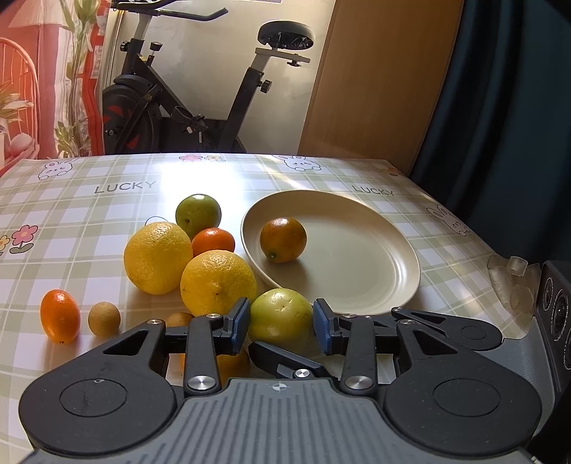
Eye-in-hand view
1. In this image, is the spot at pixel [207, 38] over 1900 mm away from the camera? (yes/no)
No.
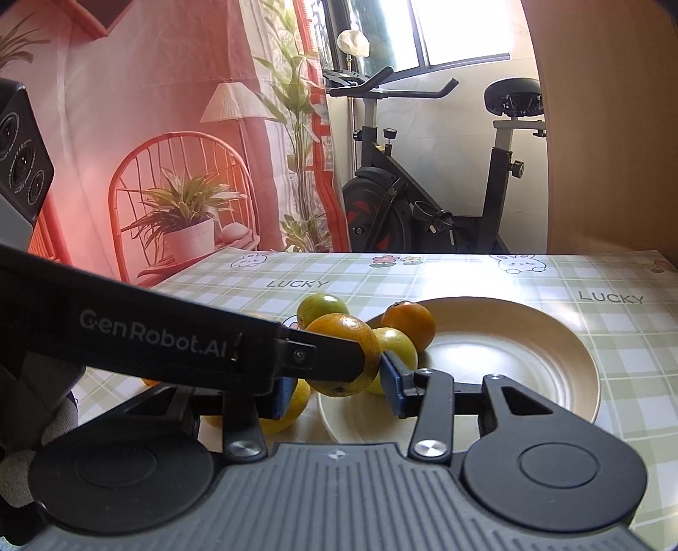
2. In this image, is the spot at pixel [343, 235] over 560 mm away from the camera? (yes/no)
Yes.
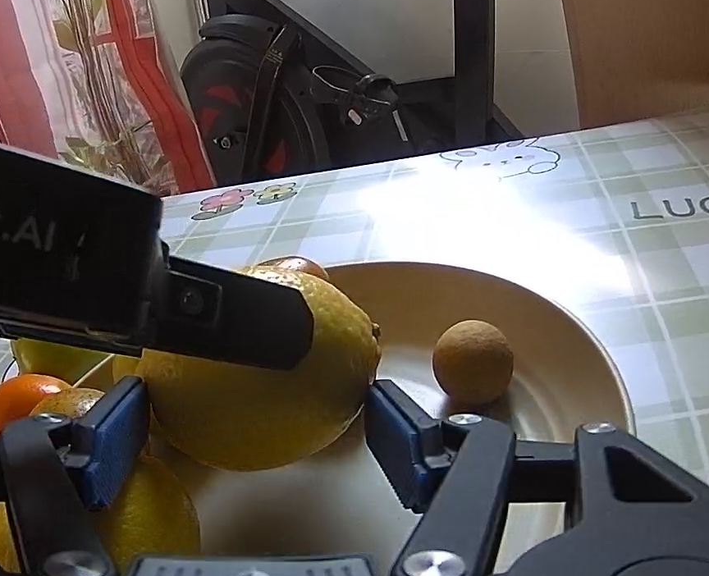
3. In this image, is the spot at pixel [686, 450] over 330 mm away from the camera? (yes/no)
No.
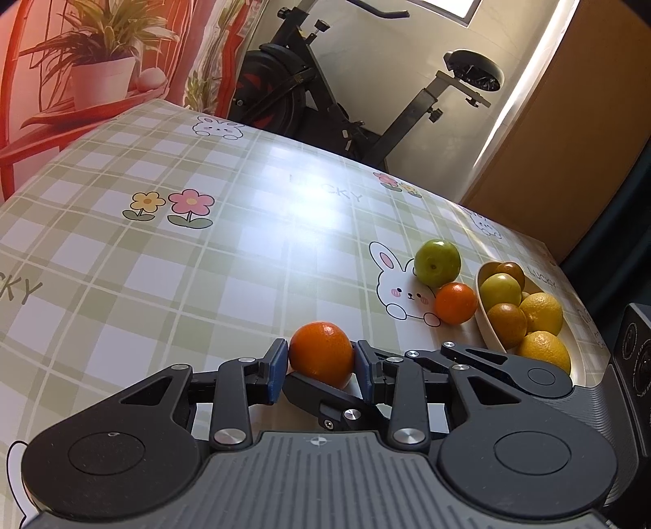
4. In this image, is the spot at pixel [427, 287] over 200 mm away from the camera? (yes/no)
Yes.
